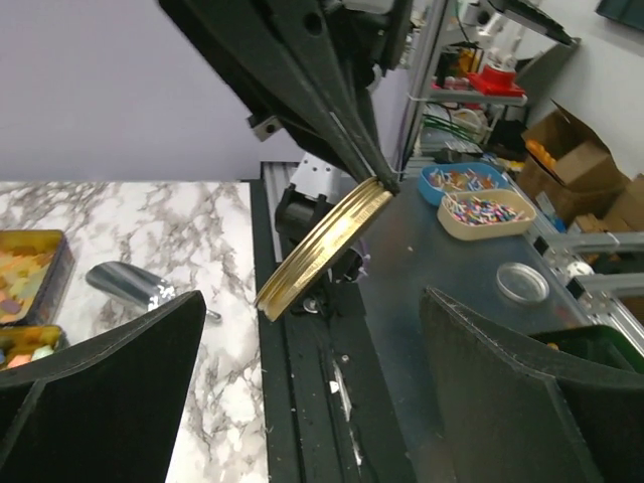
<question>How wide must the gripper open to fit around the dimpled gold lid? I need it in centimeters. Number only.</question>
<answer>1.5</answer>
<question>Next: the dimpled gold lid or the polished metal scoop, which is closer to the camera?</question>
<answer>dimpled gold lid</answer>
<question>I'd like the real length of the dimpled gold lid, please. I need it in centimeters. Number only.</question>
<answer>7.5</answer>
